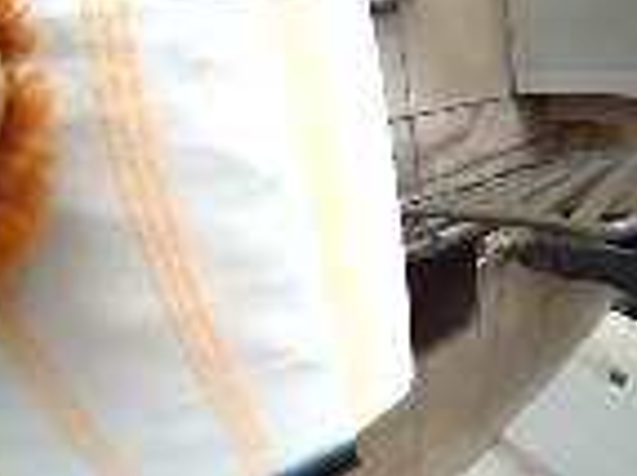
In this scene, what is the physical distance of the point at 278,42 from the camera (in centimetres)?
10.4

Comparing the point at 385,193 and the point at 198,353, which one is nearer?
the point at 198,353

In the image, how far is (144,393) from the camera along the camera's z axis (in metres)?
0.118

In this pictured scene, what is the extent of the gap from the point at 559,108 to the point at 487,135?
17.12 inches

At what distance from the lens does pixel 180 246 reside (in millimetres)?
110

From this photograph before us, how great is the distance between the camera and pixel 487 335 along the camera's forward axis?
5.486ft

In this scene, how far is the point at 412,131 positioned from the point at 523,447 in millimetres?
2662

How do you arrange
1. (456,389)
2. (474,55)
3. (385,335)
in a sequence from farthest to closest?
(456,389), (474,55), (385,335)

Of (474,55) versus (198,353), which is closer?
(198,353)

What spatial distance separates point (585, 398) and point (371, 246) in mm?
3348

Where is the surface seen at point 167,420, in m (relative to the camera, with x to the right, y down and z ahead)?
(-0.062, 0.078, 0.126)

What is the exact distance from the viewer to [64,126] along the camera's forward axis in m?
0.081

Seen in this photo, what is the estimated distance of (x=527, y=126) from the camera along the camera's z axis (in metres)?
1.395

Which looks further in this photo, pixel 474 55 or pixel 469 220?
pixel 474 55

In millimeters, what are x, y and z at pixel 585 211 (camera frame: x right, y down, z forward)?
(187, -12, 195)

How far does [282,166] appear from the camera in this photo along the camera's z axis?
4.68 inches

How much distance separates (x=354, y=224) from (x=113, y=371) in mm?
111

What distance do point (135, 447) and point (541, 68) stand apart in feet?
5.258

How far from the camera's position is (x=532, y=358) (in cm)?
215.8

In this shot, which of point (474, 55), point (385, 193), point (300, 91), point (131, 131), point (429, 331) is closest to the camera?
point (131, 131)

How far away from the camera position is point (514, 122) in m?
1.331

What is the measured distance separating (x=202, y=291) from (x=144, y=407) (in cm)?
5.7

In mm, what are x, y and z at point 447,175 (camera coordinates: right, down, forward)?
(487, -223, 1197)
